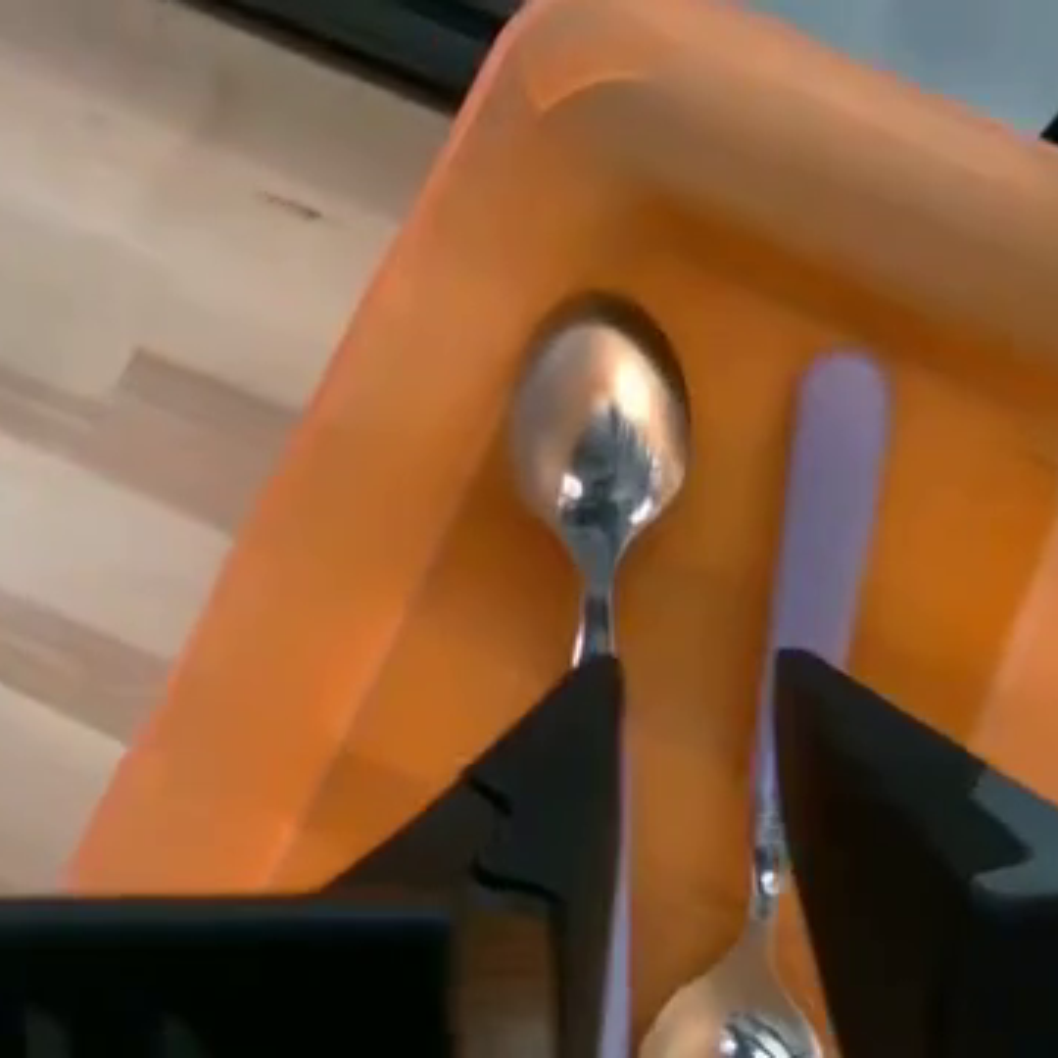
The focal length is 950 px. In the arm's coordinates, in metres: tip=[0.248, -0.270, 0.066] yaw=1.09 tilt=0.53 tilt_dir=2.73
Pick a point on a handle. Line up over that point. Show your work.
Handle: pixel (841, 427)
Where the gripper would land: (679, 690)
Offset right in the picture ≈ 0.030 m
Offset up in the picture ≈ 0.050 m
Picture right, in the arm's axes = (cos(yaw), sin(yaw)) = (cos(1.09), sin(1.09)) = (0.462, 0.887)
Picture up, in the arm's axes = (-sin(yaw), cos(yaw)) = (-0.887, 0.462)
Move = offset right · picture right + offset up · picture up = 0.030 · (0.462, 0.887) + 0.050 · (-0.887, 0.462) = (-0.030, 0.050) m
Target = tip + move = (0.248, -0.270) + (-0.030, 0.050) = (0.218, -0.220) m
Distance to move = √((-0.030)² + 0.050²) = 0.058 m
Lined up already (within 0.02 m)? 0.058 ≥ 0.02, so no
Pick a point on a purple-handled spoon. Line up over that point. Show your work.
Purple-handled spoon: pixel (730, 1015)
Where the gripper would land: (679, 690)
Offset right in the picture ≈ 0.009 m
Offset up in the picture ≈ -0.058 m
Picture right, in the arm's axes = (cos(yaw), sin(yaw)) = (cos(1.09), sin(1.09)) = (0.462, 0.887)
Picture up, in the arm's axes = (-sin(yaw), cos(yaw)) = (-0.887, 0.462)
Move = offset right · picture right + offset up · picture up = 0.009 · (0.462, 0.887) + (-0.058) · (-0.887, 0.462) = (0.056, -0.019) m
Target = tip + move = (0.248, -0.270) + (0.056, -0.019) = (0.304, -0.289) m
Distance to move = √(0.056² + (-0.019)²) = 0.059 m
Lined up already (within 0.02 m)? 0.059 ≥ 0.02, so no
